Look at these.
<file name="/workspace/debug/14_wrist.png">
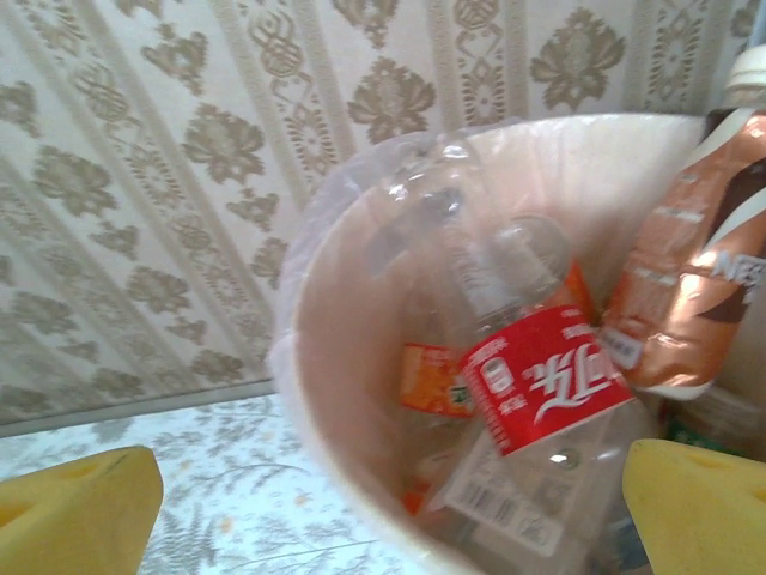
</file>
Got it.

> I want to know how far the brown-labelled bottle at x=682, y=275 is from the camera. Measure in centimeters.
21.5 cm
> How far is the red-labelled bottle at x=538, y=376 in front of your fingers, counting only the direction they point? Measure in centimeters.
8.5 cm
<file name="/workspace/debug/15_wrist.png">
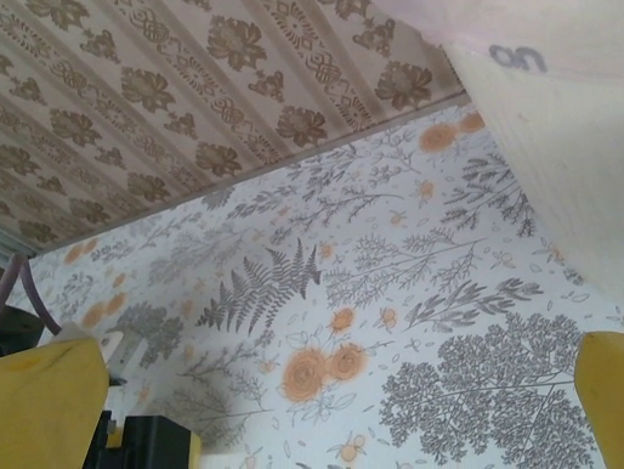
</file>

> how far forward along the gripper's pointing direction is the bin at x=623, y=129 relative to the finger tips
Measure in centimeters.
8.8 cm
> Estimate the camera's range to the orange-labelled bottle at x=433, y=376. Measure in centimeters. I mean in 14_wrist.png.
29.7 cm
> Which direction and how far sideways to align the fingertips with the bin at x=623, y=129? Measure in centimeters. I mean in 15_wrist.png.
right: 10.2 cm
